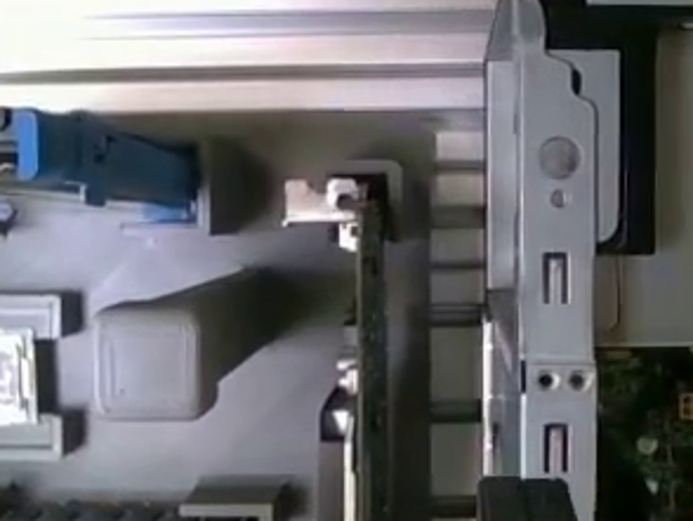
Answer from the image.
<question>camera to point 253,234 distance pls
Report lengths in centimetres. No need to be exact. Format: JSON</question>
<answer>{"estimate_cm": 38}</answer>
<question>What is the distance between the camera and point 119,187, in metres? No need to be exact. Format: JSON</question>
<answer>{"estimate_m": 0.27}</answer>
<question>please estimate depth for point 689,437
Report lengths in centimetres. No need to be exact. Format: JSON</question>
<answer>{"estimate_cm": 36}</answer>
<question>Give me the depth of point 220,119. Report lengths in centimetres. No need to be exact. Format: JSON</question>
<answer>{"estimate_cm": 38}</answer>
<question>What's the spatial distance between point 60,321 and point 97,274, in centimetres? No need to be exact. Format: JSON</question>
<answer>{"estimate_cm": 2}</answer>
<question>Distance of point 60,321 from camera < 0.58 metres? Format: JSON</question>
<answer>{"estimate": true}</answer>
